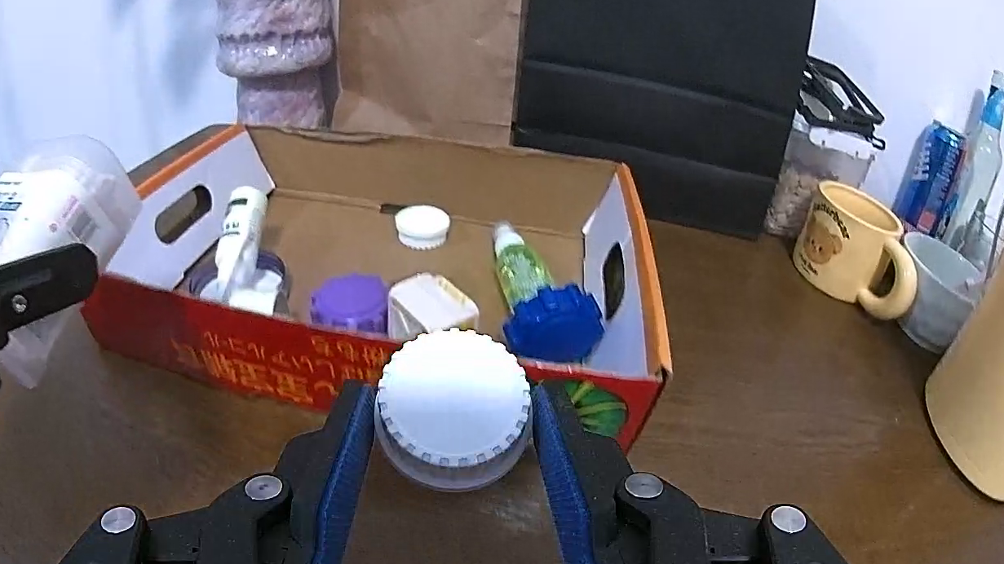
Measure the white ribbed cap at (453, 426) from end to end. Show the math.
True size ≈ 4.0 cm
Opposite edges: (453, 330), (453, 490)
Size in pixels = 490 − 330 = 160 px
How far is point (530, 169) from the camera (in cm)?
37.5
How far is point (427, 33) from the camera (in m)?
0.454
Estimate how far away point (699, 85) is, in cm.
37.1
